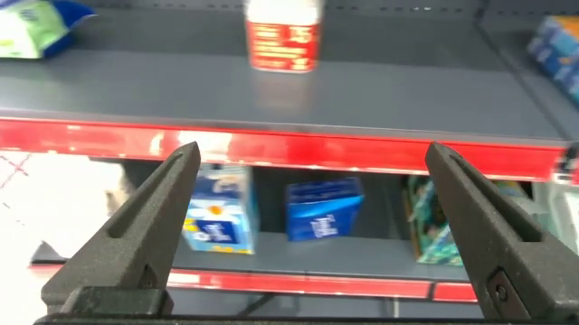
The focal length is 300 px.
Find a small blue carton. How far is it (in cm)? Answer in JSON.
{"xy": [324, 202], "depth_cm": 58.9}
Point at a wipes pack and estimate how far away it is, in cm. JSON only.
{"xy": [39, 22], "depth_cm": 39.7}
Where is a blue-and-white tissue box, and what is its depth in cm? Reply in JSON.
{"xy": [222, 219], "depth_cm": 56.9}
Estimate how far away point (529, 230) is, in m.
0.08
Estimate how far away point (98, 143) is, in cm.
33.5
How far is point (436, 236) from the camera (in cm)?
57.7
